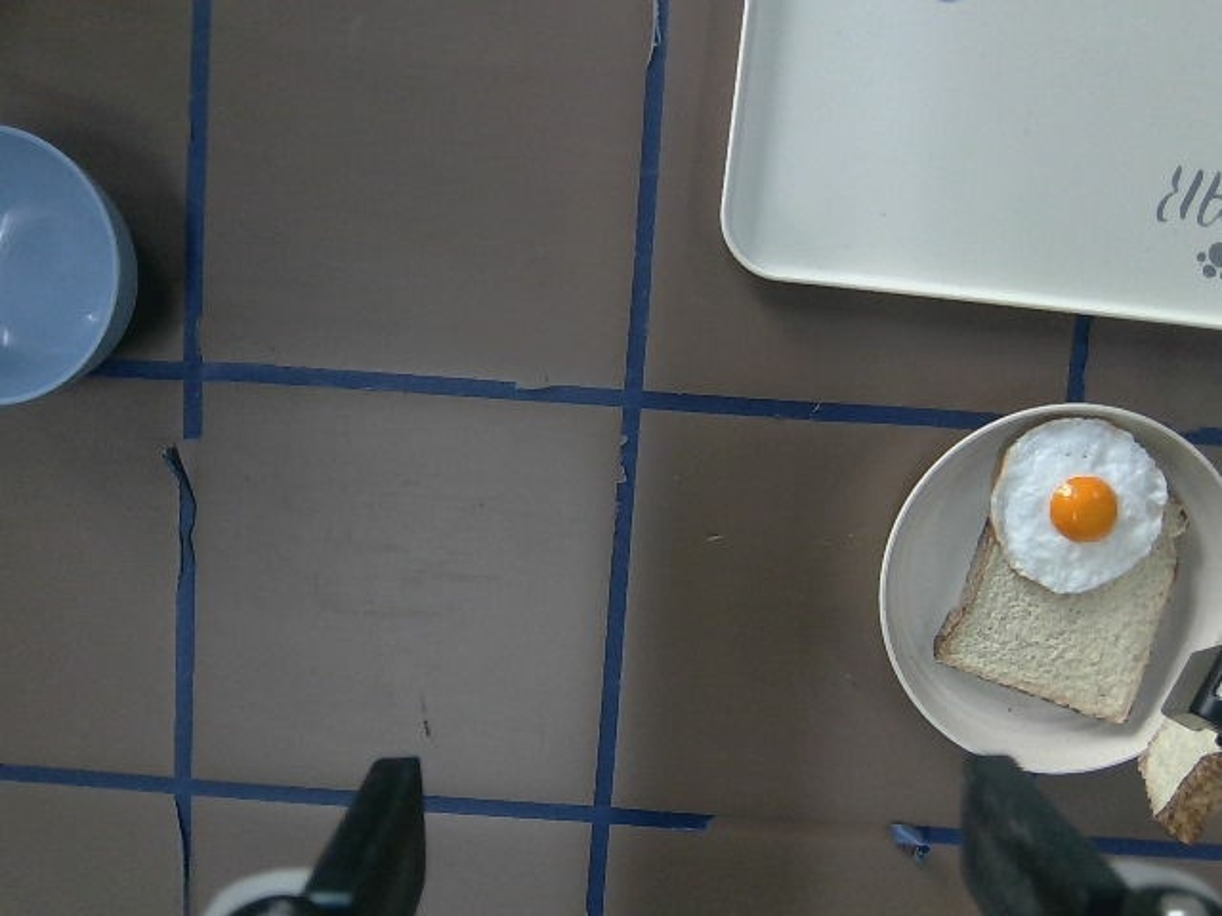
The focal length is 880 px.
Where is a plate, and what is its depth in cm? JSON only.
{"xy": [986, 716], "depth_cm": 48.6}
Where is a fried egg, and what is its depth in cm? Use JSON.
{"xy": [1079, 491], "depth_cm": 45.0}
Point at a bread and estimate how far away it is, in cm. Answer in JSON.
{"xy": [1180, 762], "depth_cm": 35.8}
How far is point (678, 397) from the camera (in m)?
0.48
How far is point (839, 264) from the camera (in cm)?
47.1
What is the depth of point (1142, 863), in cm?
50.3
